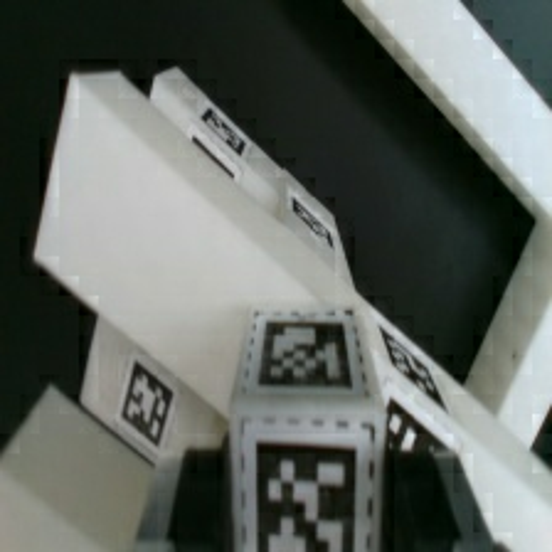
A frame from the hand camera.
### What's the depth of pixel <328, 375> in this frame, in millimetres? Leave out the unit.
76

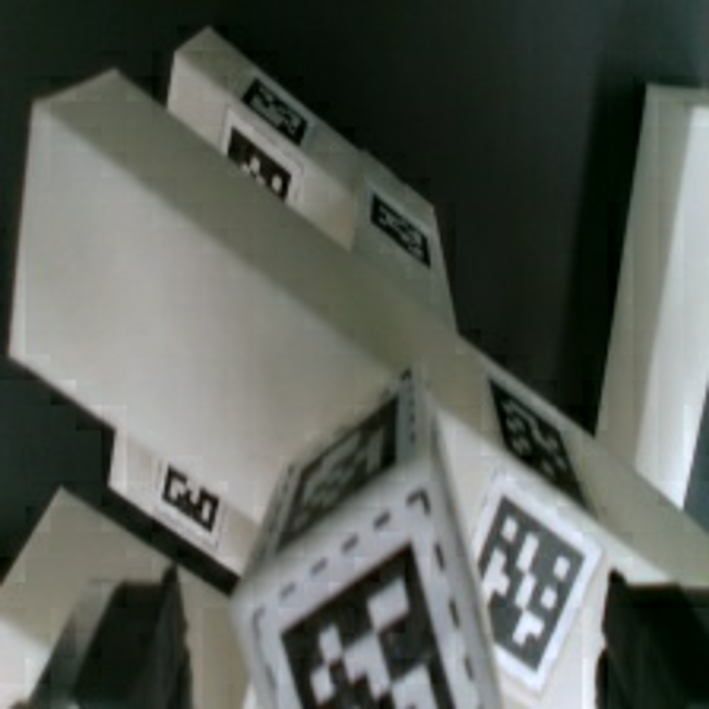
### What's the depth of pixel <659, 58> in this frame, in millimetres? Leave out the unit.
176

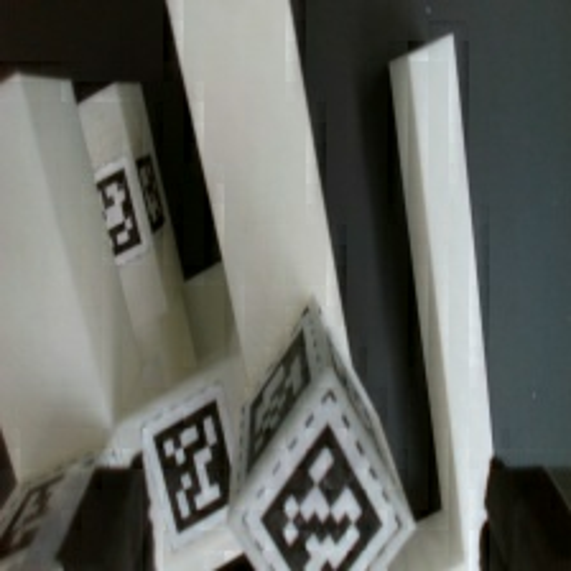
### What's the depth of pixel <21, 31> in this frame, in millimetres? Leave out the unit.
193

